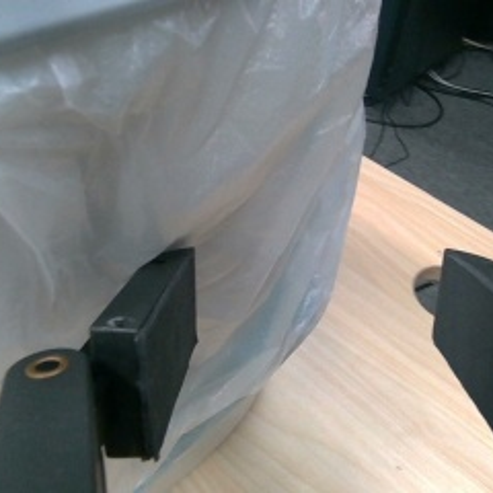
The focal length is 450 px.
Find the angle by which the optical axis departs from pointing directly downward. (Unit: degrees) 40 degrees.
